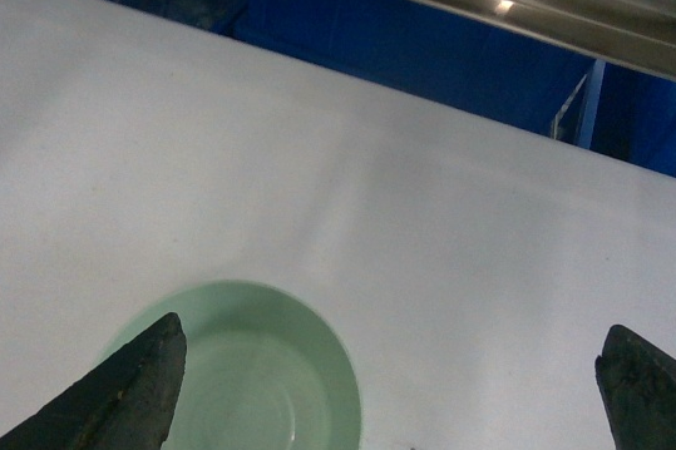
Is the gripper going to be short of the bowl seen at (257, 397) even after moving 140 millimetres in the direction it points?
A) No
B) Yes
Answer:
A
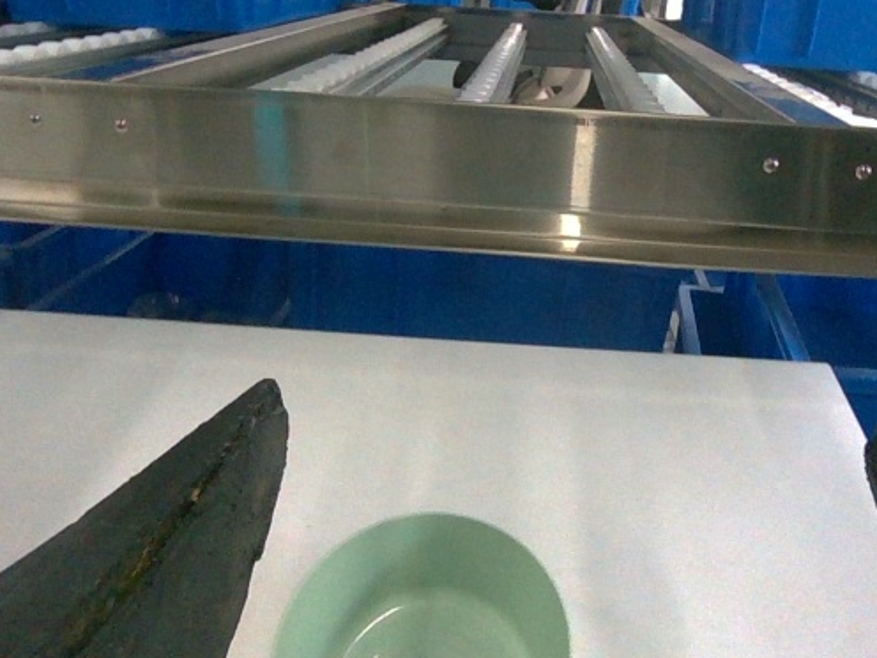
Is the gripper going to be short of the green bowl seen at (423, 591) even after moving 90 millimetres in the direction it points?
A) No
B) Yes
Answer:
B
